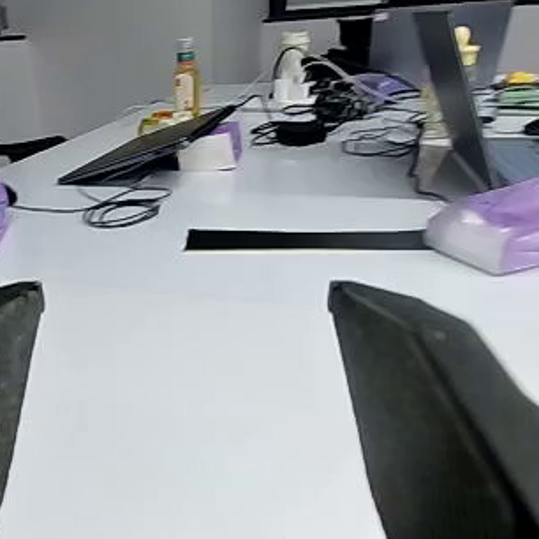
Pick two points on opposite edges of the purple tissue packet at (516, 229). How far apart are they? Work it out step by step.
Real span ≈ 8.0 cm
Opposite edges: (506, 186), (526, 268)
Apparent span = √((526 - 506)² + (268 - 186)²) = 84 px
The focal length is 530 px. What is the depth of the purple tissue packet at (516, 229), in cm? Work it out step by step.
Depth = focal length · real span / apparent span = 530 · 8.0 / 84 = 50.5 cm
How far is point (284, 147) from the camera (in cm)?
102.9
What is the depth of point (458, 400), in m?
0.06
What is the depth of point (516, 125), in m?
1.01
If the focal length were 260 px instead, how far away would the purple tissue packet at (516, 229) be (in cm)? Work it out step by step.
Depth = focal length · real span / apparent span = 260 · 8.0 / 84 = 24.8 cm
